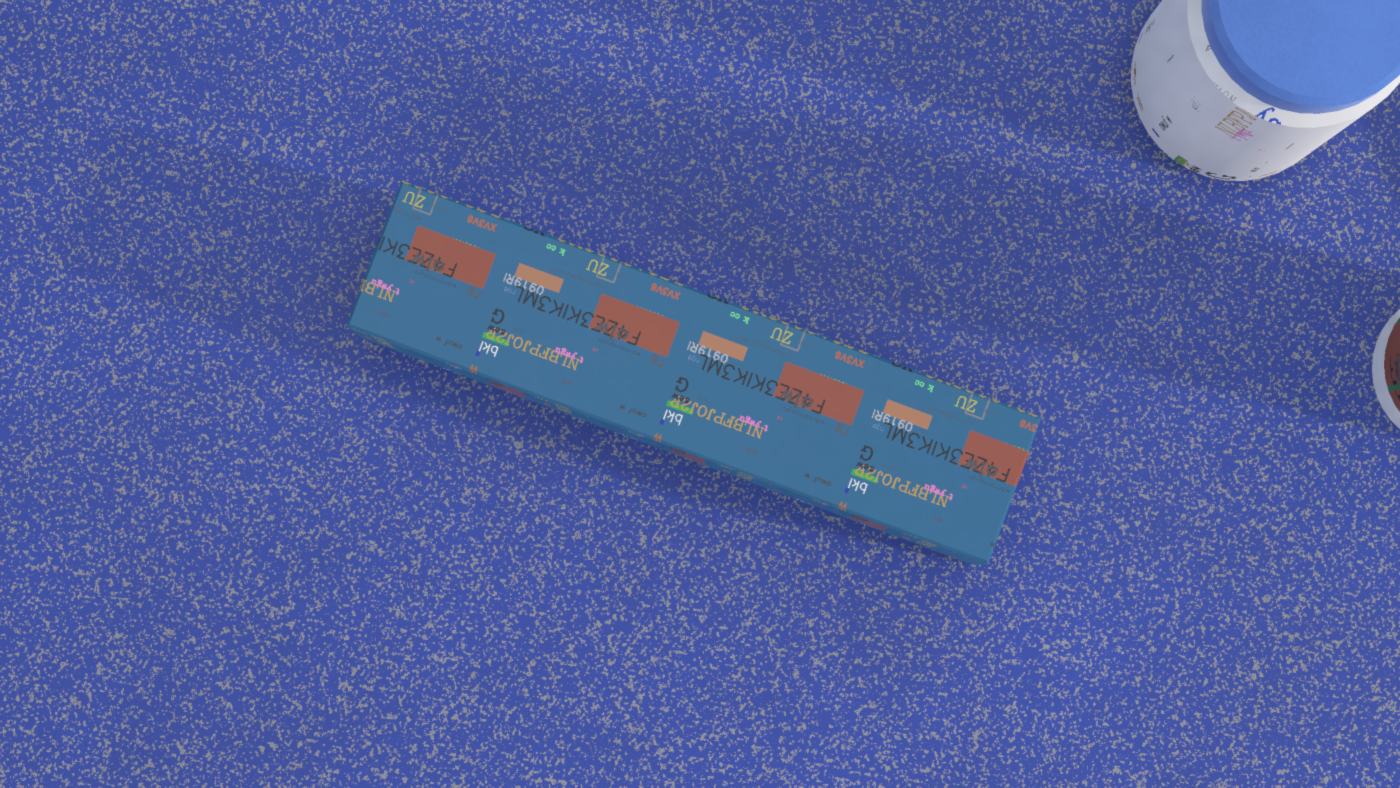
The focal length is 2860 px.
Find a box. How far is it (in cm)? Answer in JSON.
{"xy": [693, 374], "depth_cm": 80.9}
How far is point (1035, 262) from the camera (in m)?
0.85
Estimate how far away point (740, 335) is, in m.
0.81
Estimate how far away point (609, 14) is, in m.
0.86
